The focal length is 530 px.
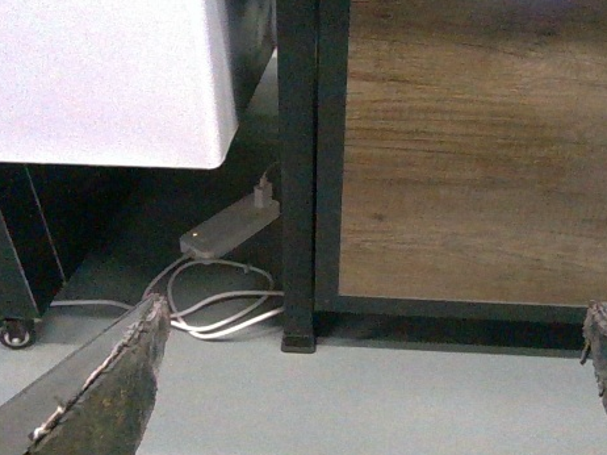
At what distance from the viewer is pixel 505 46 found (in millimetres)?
479

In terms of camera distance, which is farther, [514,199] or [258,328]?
[258,328]

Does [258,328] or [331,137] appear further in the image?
[258,328]

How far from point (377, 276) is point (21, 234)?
18.73 inches

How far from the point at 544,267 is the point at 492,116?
0.215 m

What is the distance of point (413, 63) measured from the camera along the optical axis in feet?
1.642

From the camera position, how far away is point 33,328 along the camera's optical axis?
798mm

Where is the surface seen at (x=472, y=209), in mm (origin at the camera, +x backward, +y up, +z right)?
(-587, 20, 192)

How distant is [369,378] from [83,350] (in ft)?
2.236

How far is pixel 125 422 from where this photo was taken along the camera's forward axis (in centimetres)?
8.6

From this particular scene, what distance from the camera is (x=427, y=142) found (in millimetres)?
547

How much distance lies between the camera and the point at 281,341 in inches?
30.91

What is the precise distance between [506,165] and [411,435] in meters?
0.356

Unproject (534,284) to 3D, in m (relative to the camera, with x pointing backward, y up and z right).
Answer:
(-0.638, -0.071, 0.286)

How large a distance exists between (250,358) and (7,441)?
2.359 feet

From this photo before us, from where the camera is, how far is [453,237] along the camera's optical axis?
612mm

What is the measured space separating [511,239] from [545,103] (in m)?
0.170

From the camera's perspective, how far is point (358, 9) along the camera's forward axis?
1.564 feet

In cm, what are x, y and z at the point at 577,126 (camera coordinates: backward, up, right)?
(-51.5, 10.2, 27.9)

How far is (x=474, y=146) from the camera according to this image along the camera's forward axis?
0.543 m
